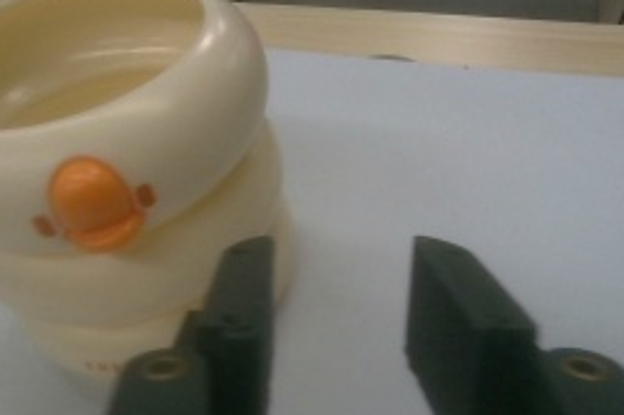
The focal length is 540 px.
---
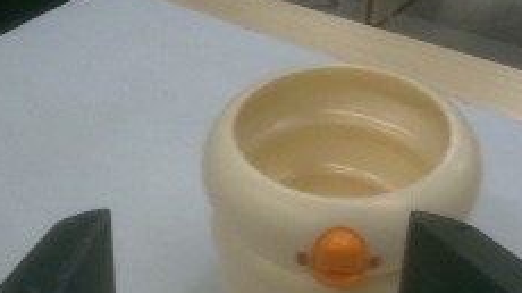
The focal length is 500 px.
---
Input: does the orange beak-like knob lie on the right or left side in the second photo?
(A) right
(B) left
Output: A
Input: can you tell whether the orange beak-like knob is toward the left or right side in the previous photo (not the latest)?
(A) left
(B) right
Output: A
